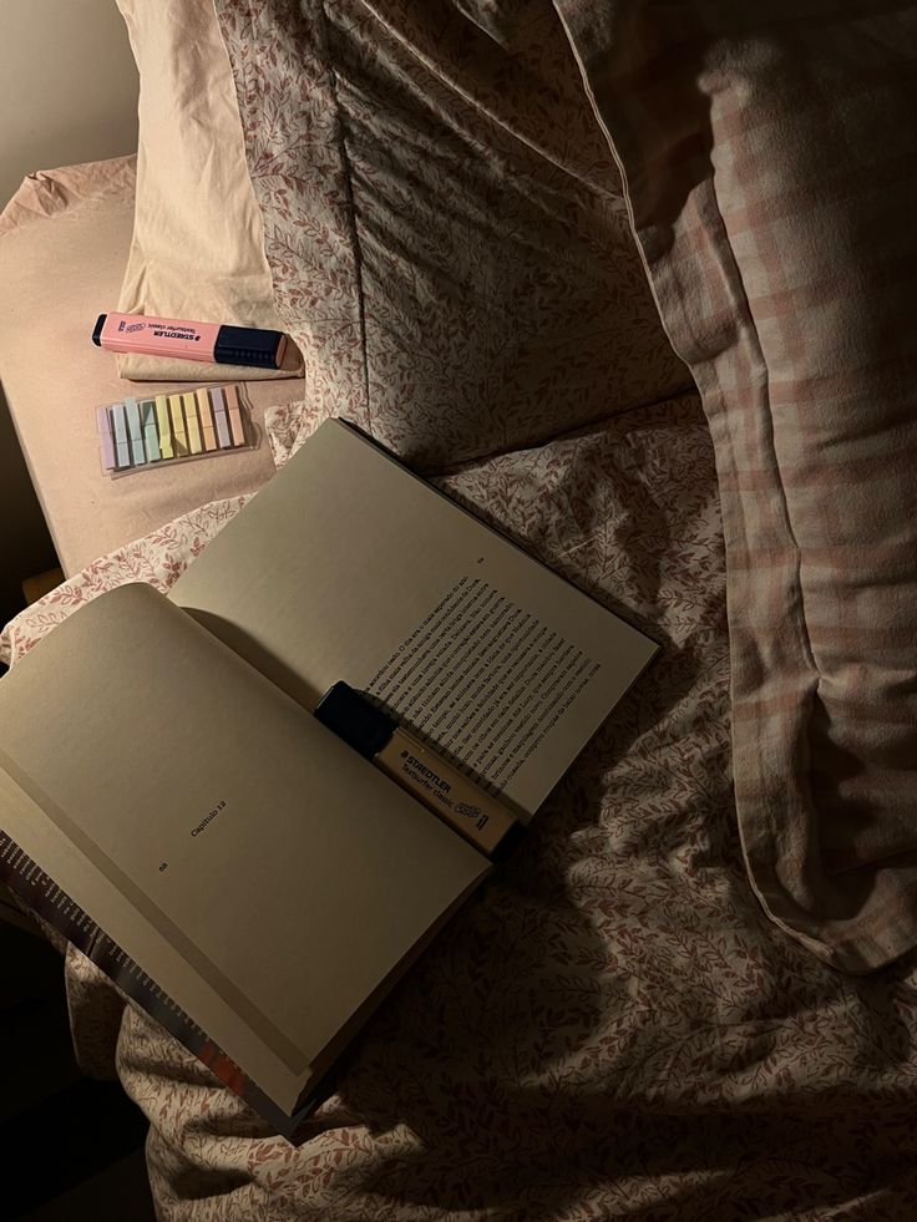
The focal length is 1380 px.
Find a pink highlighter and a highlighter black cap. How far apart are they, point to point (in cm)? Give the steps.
Pink highlighter: at (190, 339), depth: about 95.1 cm
Highlighter black cap: at (355, 719), depth: about 75.9 cm
Offset in the image plane: about 27.7 cm
Depth offset = 95.1 - 75.9 = 19.2 cm
Total distance = sqrt(offset in the image plane^2 + depth offset^2) = sqrt(27.7^2 + 19.2^2) = 33.7 cm
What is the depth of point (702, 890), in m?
0.74
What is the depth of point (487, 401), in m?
0.83
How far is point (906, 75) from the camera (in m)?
0.71
